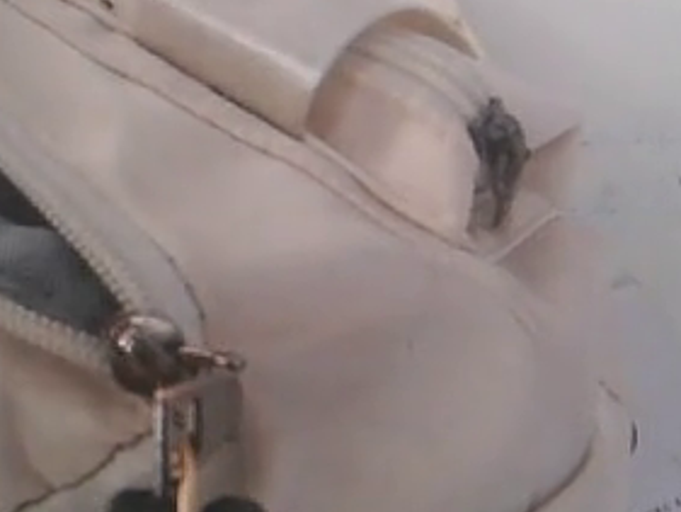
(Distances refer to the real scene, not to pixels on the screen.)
Estimate the distance that separates the spot at (674, 71) and the spot at (624, 202).
Around 4.2 centimeters.

i need the depth for the spot at (653, 124)
Around 36.1 centimeters.

How far is the spot at (636, 394) from where the picture was taken?
Around 34.2 centimeters.

What's the range from the camera to the spot at (624, 202)?
Around 35.6 centimeters.

Does the spot at (674, 71) fall at a range of less than 30 centimeters from the camera?
No.

Depth reading at the spot at (672, 265)?
Around 35.0 centimeters.

Check whether the distance from the camera to the spot at (667, 292) exceeds 20 centimeters.
Yes.

